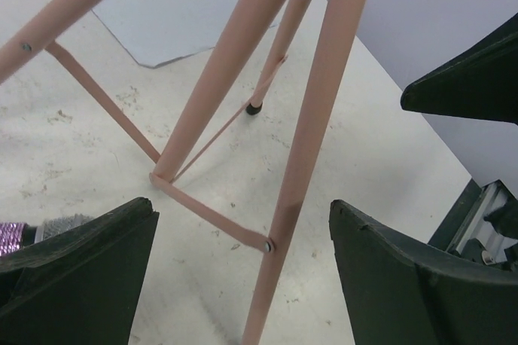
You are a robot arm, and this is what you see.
Input: Does the pink leg tube at (x=63, y=9) lie on the left-hand or right-hand side of the gripper?
Output: left
Input: Distance the end effector must still advance to come level with the pink leg tube at (x=63, y=9), in centimeters? Just the number.
Output: 8.3
